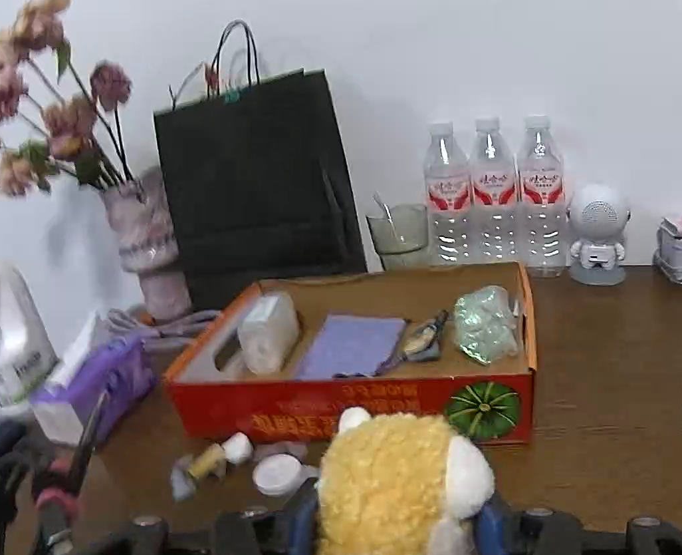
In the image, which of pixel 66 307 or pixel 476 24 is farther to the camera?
pixel 66 307

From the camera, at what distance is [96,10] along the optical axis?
0.726m

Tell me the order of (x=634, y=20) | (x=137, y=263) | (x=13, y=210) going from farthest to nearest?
(x=13, y=210) → (x=137, y=263) → (x=634, y=20)

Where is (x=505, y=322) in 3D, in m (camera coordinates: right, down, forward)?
(0.159, 0.041, 0.460)

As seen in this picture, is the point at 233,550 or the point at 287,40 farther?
the point at 287,40

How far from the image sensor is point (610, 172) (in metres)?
0.613

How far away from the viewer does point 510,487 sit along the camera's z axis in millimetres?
320

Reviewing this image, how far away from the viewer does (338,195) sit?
2.204 feet

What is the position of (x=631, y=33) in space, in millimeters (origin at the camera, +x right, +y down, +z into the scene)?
(370, -354, 528)

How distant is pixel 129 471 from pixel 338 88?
1.842 ft

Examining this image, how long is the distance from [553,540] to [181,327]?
0.707 metres

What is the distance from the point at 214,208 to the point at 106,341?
0.238 m

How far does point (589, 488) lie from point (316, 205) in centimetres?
47.0

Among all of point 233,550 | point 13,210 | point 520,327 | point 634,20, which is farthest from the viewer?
point 13,210

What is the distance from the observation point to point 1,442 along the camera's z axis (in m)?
0.493

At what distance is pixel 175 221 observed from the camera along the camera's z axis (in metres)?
0.705

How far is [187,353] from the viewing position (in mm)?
474

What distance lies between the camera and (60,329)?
1.066 metres

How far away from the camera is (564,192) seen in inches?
25.13

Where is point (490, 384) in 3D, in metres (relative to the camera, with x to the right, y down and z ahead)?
(0.107, 0.076, 0.337)

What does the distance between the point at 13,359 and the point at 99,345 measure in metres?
0.155

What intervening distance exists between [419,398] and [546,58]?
0.502 m

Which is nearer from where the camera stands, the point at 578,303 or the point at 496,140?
the point at 578,303
